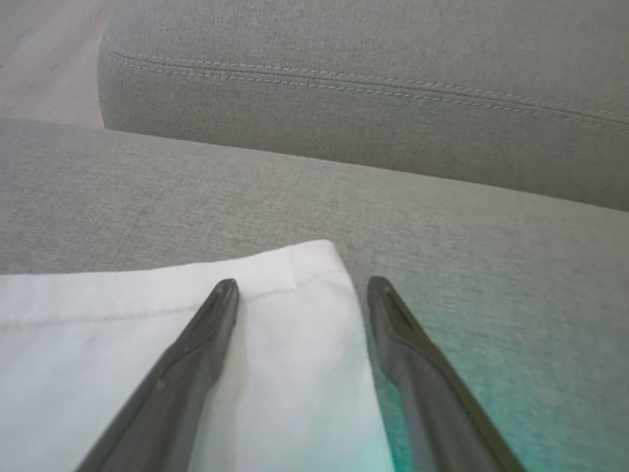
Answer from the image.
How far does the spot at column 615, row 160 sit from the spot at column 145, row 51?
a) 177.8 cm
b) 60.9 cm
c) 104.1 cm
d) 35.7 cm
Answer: d) 35.7 cm
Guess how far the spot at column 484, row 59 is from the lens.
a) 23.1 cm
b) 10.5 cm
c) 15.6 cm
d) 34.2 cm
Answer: a) 23.1 cm
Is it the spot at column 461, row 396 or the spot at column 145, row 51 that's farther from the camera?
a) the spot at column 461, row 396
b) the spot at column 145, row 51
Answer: b) the spot at column 145, row 51
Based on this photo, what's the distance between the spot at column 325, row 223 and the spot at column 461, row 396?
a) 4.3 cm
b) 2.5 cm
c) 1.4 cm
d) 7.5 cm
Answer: d) 7.5 cm
